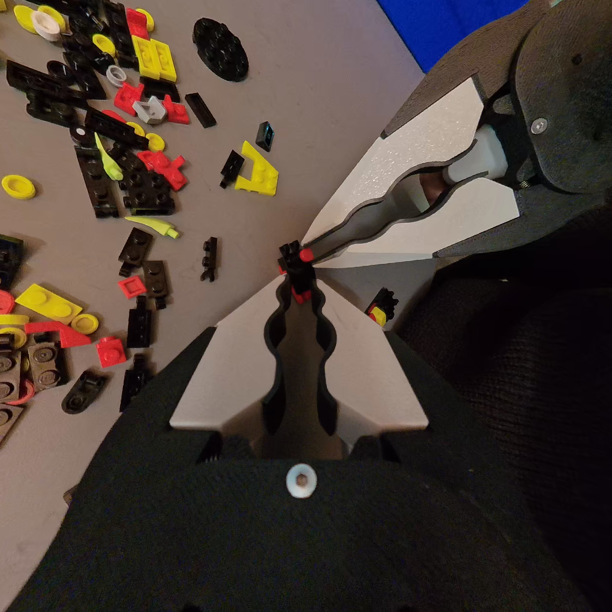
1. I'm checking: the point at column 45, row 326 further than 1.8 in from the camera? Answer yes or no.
Yes.
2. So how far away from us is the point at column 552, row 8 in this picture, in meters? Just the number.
0.097
